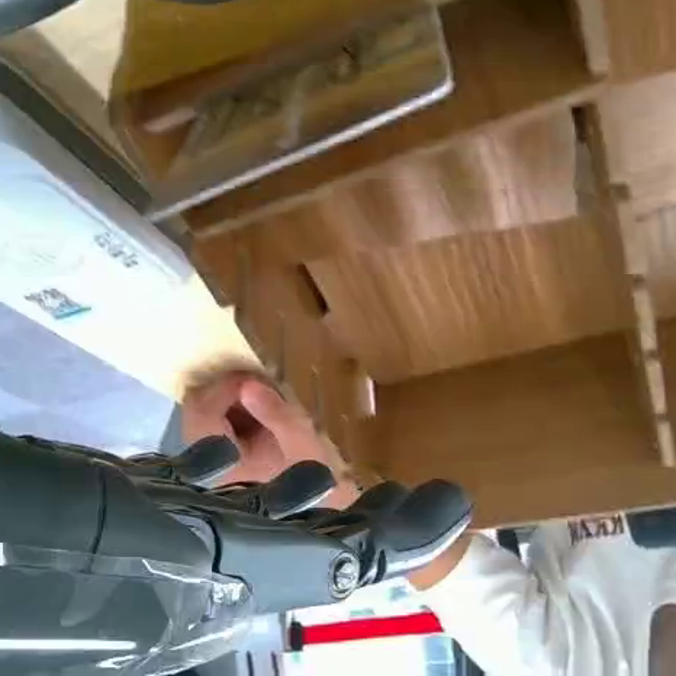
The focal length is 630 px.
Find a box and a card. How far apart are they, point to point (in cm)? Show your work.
Box: pixel (589, 344), depth ≈ 22.2 cm
Card: pixel (299, 86), depth ≈ 12.0 cm
Gap in the image plane ≈ 11.4 cm
Depth gap = 22.2 − 12.0 = 10.2 cm
Distance = √(gap in the image plane² + depth gap²) = √(11.4² + 10.2²) = 15.3 cm
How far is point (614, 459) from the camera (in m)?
0.203
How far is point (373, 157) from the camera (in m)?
0.141
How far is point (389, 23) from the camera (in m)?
0.121
